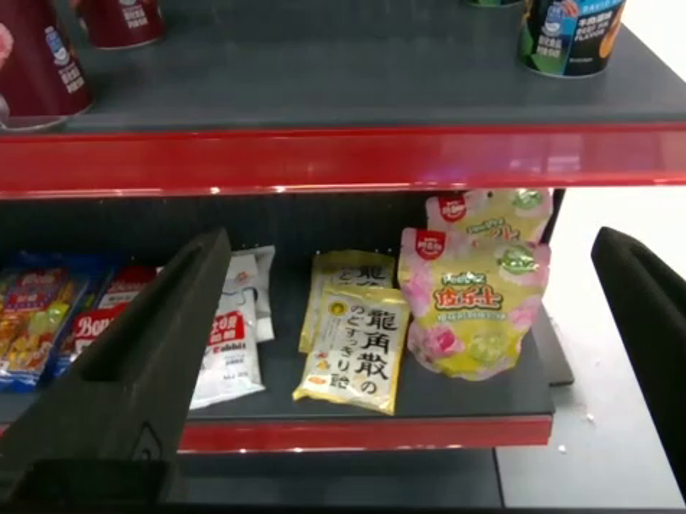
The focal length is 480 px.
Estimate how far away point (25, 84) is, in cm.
28.9
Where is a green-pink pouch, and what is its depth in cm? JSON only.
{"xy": [480, 289], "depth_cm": 56.0}
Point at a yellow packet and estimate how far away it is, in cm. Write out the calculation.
Location: (355, 347)
Opposite edges: (316, 339), (401, 353)
Span in pixels = √((401 − 316)² + (353 − 339)²) = 86 px
Physical span ≈ 11.9 cm
Depth = focal length × physical span / span in pixels = 480 × 11.9 / 86 = 66.4 cm
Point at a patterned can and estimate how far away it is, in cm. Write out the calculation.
Location: (569, 33)
Opposite edges: (523, 38), (614, 38)
Span in pixels = 614 − 523 = 91 px
Physical span ≈ 6.1 cm
Depth = focal length × physical span / span in pixels = 480 × 6.1 / 91 = 32.2 cm
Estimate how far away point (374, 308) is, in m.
0.699
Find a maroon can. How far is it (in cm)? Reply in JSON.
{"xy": [6, 58], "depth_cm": 27.7}
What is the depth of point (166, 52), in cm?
39.3
